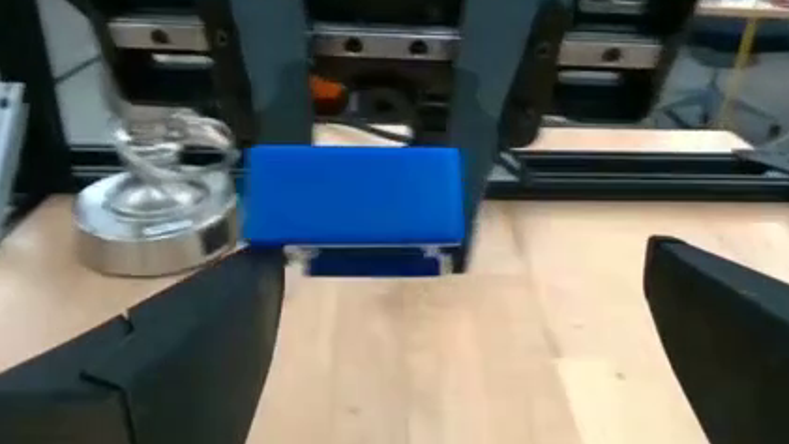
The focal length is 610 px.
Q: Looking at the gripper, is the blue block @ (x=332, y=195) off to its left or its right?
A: Looks like left.
